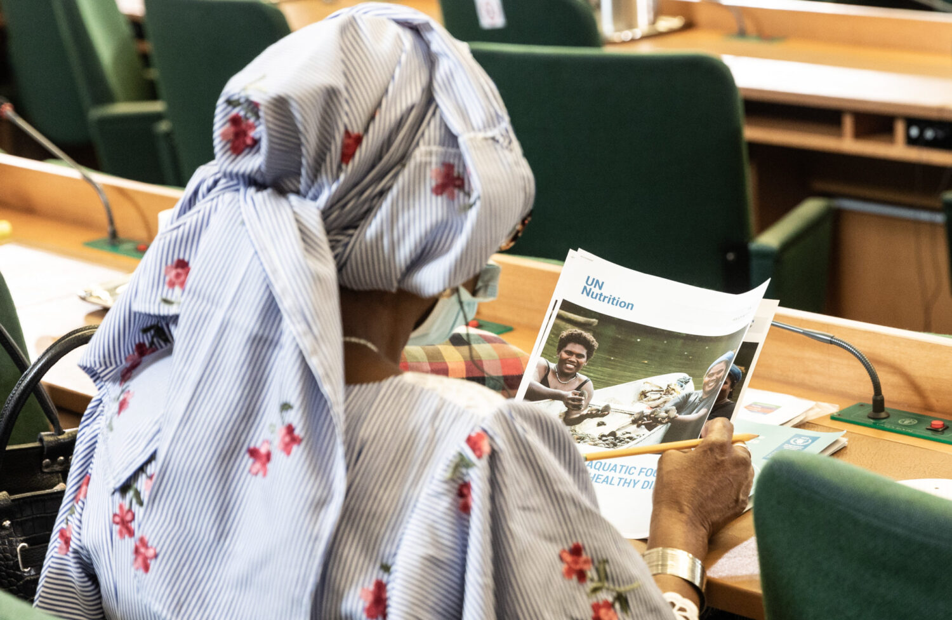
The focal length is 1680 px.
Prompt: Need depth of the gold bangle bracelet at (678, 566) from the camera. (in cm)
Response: 166.6 cm

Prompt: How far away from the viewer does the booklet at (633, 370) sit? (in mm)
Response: 1923 mm

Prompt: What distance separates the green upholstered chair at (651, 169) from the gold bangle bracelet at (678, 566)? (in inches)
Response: 47.0 in

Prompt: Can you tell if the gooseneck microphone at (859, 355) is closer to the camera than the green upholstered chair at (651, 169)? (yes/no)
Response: Yes

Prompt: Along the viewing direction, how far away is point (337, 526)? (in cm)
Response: 143.9 cm

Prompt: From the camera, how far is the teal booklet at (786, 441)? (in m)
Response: 1.890 m

